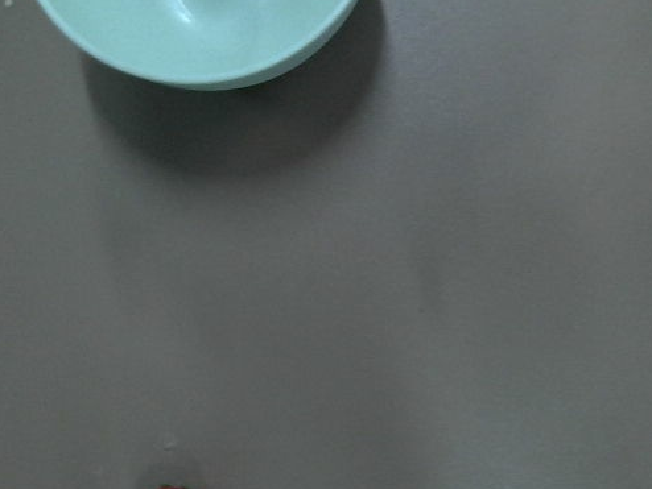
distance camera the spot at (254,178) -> 10.6 in
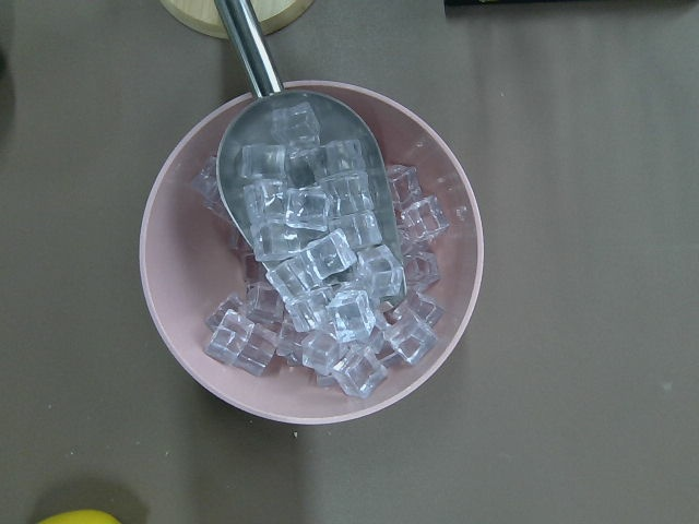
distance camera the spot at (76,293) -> 15.4 in
